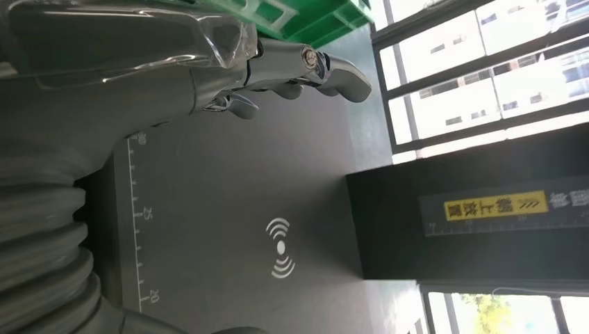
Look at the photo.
The range from the camera to the point at (576,265) is 28 cm.
In camera coordinates, the point at (562,227) has a depth of 29 cm.
The point at (567,270) has a depth from the camera of 28 cm.
The estimated depth of the point at (588,256) from the camera is 28 cm.
Measured from the camera, the point at (527,145) is 31 cm away.
The distance from the point at (562,227) to the point at (588,256) is 3 cm.
